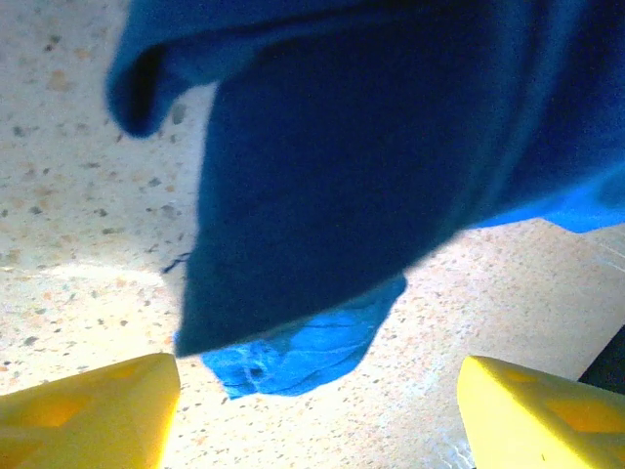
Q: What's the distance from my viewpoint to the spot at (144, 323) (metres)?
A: 0.125 metres
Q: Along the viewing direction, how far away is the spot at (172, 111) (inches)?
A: 3.9 inches
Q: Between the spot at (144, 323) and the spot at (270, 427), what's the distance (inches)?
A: 4.2 inches
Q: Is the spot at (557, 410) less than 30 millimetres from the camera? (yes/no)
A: no
